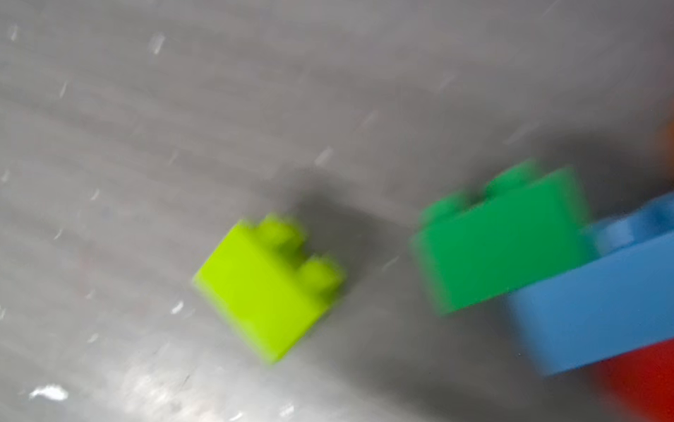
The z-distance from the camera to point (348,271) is 14.6 centimeters.
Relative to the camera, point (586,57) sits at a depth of 13.9 centimeters.
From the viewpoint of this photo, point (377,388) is 14.2 centimeters away.
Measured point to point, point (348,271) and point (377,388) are 3.5 centimeters apart.
